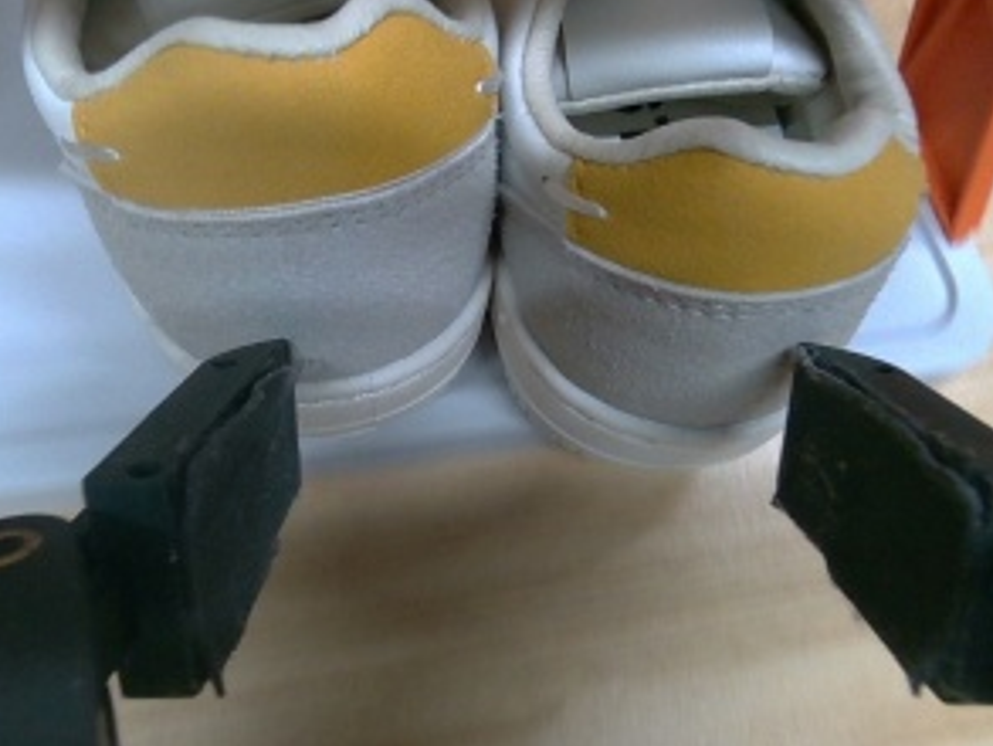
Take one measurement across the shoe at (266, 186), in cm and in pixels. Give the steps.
Real span ≈ 4.6 cm
Edges: (79, 186), (493, 186)
Apparent span = 493 - 79 = 414 px
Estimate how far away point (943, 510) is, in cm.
6.9
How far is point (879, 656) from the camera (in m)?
0.137
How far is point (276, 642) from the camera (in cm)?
12.6
